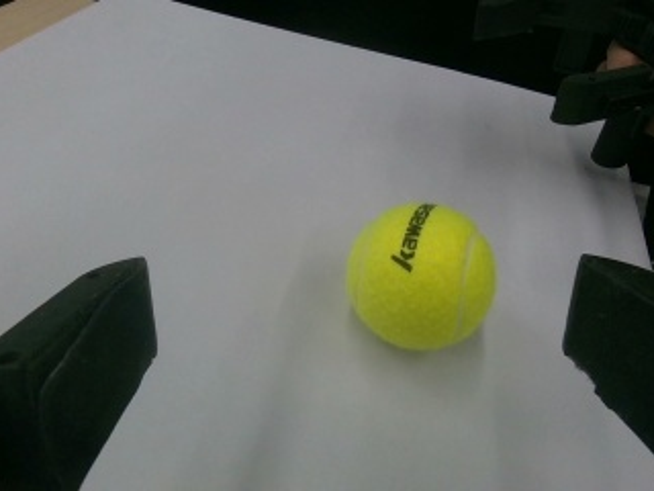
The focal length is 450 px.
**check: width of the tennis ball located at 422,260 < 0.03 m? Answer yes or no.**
No.

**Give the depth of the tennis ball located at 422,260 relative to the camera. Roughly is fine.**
0.18 m.

